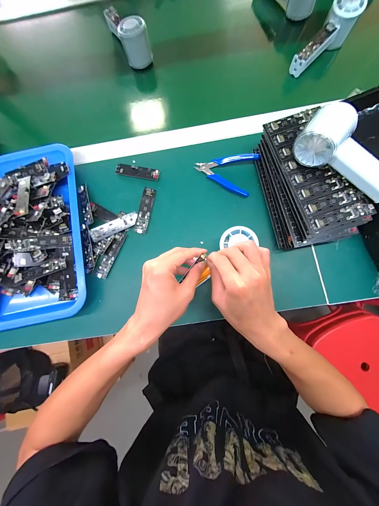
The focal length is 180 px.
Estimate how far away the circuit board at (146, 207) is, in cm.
35.2
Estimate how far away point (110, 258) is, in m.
0.34
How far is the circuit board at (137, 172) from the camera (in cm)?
37.1
